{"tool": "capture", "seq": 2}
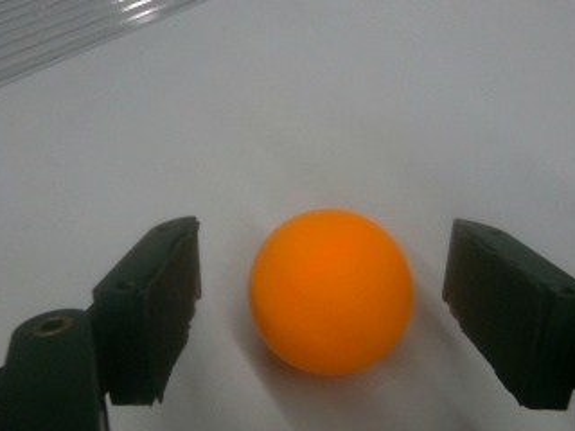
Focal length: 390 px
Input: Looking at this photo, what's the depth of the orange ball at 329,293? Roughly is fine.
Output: About 9 centimeters.
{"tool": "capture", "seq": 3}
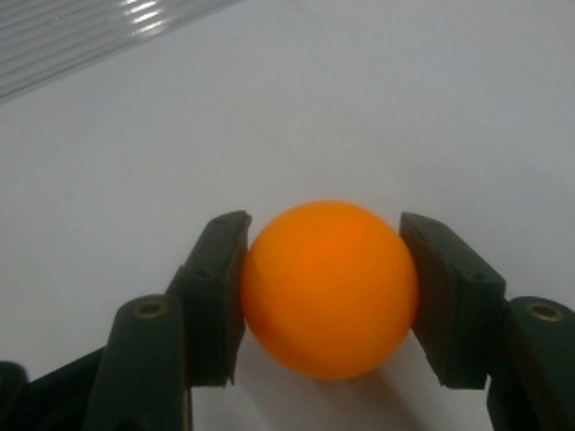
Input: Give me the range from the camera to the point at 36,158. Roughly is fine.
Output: About 16 centimeters.
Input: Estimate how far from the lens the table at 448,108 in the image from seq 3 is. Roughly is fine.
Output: About 17 centimeters.
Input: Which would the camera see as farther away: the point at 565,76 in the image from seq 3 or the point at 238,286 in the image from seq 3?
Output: The point at 565,76 in the image from seq 3.
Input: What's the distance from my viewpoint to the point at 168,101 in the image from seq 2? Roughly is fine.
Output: About 17 centimeters.
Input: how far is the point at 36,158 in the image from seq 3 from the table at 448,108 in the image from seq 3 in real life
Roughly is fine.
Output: About 18 centimeters.
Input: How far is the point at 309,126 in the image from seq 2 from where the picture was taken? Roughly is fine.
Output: About 16 centimeters.
